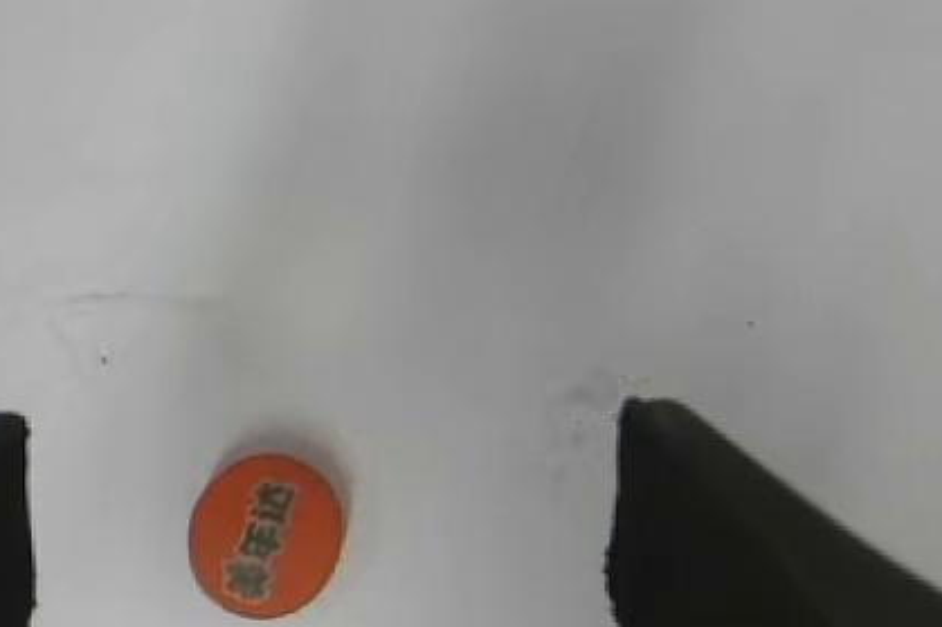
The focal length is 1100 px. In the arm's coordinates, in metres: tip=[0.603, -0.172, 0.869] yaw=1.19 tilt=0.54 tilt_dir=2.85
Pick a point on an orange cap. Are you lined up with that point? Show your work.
Orange cap: at (268, 522)
Spot straight below the gripper: (340, 443)
Offset right in the image ≈ -0.013 m
Offset up in the image ≈ -0.013 m
Image right, in the arm's axes = (cos(yaw), sin(yaw)) = (cos(1.19), sin(1.19)) = (0.372, 0.928)
Image up, in the arm's axes = (-sin(yaw), cos(yaw)) = (-0.928, 0.372)
Move = offset right * image right + offset up * image up = -0.013 * (0.372, 0.928) + (-0.013) * (-0.928, 0.372) = (0.007, -0.017) m
Target = tip + move = (0.603, -0.172) + (0.007, -0.017) = (0.610, -0.189) m
Distance to move = sqrt(0.007^2 + (-0.017)^2) = 0.018 m
Lined up (within 0.02 m)? 0.018 < 0.02, so yes
